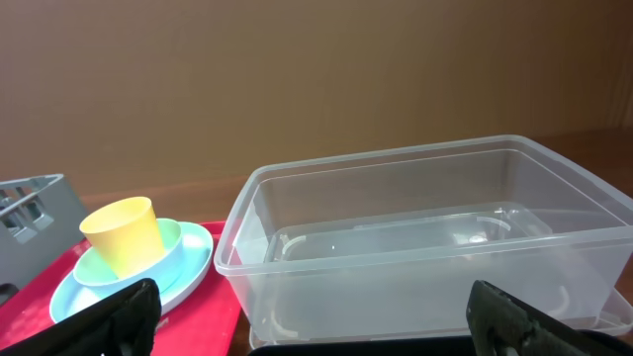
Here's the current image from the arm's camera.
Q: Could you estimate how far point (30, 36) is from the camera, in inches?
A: Maybe 21.4 inches.
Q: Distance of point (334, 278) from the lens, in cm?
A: Its depth is about 23.1 centimetres.
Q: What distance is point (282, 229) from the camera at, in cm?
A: 41.9 centimetres, roughly.
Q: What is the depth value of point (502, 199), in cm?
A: Close to 38.9 centimetres.
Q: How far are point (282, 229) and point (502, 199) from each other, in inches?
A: Around 10.9 inches.
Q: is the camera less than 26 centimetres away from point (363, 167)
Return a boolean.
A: False
